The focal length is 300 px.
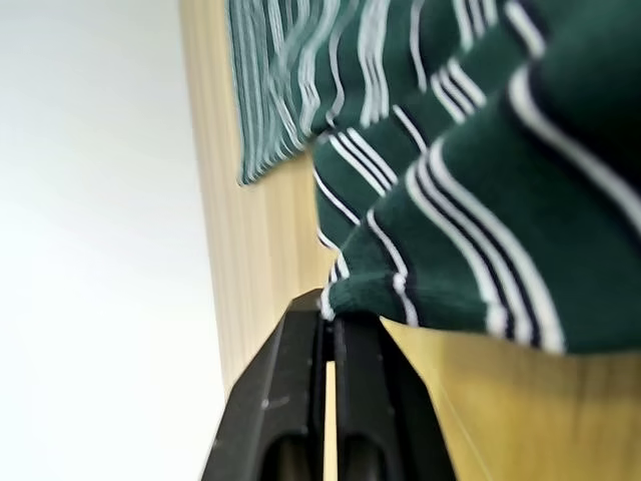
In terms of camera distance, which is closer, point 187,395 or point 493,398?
point 493,398

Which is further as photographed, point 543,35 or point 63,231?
point 63,231

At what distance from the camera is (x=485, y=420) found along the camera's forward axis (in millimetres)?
108

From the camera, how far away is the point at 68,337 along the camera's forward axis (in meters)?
0.591

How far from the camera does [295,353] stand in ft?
0.211

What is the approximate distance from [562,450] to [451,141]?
93 mm

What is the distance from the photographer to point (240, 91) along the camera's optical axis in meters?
0.277

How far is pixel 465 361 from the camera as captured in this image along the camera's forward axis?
112 millimetres

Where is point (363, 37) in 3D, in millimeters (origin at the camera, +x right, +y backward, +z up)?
(15, -116, 84)

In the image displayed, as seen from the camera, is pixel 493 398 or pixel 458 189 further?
pixel 493 398

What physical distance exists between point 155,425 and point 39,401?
0.737ft

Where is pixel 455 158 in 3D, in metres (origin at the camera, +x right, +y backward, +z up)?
(0.031, -0.071, 0.023)

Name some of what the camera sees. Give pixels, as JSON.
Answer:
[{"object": "pinched cloth", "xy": [401, 291]}]

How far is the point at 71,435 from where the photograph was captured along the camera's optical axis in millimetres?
614

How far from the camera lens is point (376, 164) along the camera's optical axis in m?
0.109

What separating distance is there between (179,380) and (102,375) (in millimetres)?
149

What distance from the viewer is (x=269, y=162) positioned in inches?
9.10

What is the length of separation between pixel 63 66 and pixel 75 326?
0.481m
